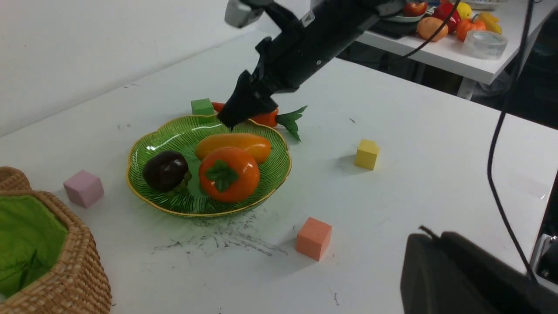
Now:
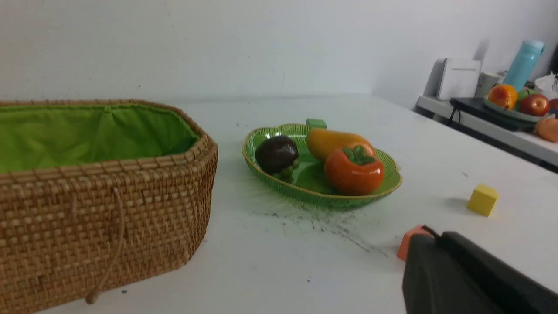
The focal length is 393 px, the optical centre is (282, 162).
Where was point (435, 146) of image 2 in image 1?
[325, 90]
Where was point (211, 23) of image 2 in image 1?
[52, 19]
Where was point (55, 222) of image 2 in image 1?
out of view
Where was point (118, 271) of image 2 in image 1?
out of view
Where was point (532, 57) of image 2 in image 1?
out of view
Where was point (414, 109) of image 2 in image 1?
hidden
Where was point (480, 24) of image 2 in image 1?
out of view
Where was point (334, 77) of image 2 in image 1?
[213, 28]
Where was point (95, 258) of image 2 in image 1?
out of view
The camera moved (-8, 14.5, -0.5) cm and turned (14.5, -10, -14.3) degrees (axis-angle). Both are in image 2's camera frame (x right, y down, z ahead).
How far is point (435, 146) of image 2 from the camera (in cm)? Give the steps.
Match in image 1: (325, 90)
Lens distortion: small
Without the rotation = (325, 90) rotated by (-14.5, 10, 14.3) degrees = (400, 211)
Shift in y = 211 - 146 = 65 px
Pixels from centre = 211 - 162 = 49 px
Depth = (focal length * move down - pixels from centre * move ahead) / shift = (393 * 14.5 - 49 * (-0.5)) / 65 = (5698.5 - (-24.5)) / 65 = 5723 / 65 = 88.0 cm
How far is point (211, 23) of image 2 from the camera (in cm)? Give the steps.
Match in image 1: (52, 19)
Lens distortion: small
Without the rotation = (52, 19) rotated by (-14.5, 10, 14.3) degrees = (172, 93)
Shift in y = 93 - 23 = 70 px
Pixels from centre = 93 - 162 = -69 px
Depth = (focal length * move down - pixels from centre * move ahead) / shift = (393 * 14.5 - (-69) * (-0.5)) / 70 = (5698.5 - 34.5) / 70 = 5664 / 70 = 80.9 cm
